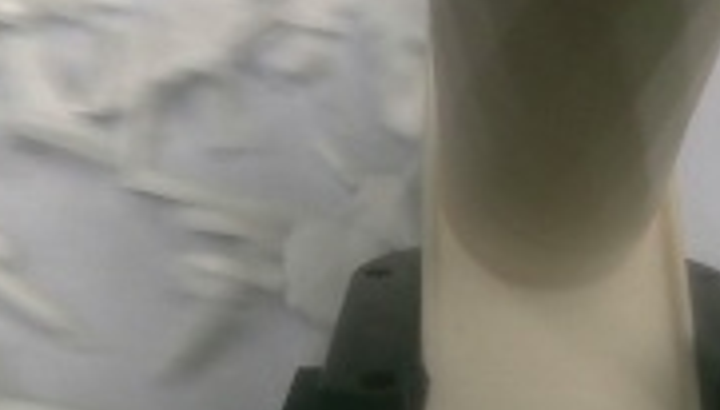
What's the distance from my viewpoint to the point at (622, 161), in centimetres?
It's 8.1 cm away.

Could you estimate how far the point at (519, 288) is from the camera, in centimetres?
9.2 cm.

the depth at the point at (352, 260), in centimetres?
Depth: 17.0 cm.

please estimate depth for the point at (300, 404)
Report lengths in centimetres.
Roughly 8.2 cm.

